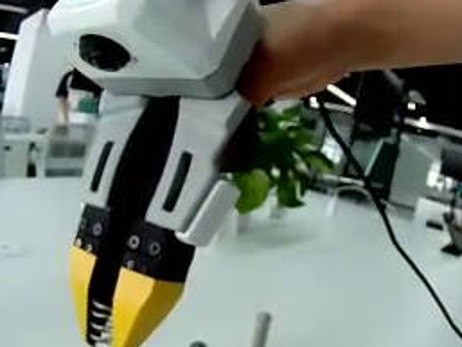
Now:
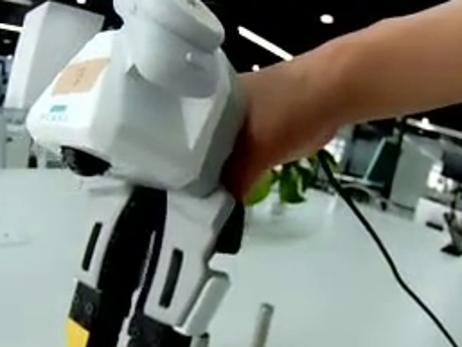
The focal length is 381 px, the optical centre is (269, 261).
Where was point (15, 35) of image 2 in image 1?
[11, 42]
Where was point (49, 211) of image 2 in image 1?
[46, 221]
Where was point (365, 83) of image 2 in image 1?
moved
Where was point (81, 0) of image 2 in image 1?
hidden
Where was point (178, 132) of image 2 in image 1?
moved
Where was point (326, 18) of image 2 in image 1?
hidden
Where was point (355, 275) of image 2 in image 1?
[355, 278]
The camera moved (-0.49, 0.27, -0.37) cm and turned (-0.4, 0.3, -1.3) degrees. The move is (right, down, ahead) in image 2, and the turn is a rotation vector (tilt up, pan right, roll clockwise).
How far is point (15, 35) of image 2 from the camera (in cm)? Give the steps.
In image 1: (11, 42)
Lens distortion: too large to triangulate
Depth ≈ 429.0 cm
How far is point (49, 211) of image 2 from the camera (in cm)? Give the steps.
In image 1: (46, 221)
Lens distortion: too large to triangulate
Depth ≈ 60.6 cm
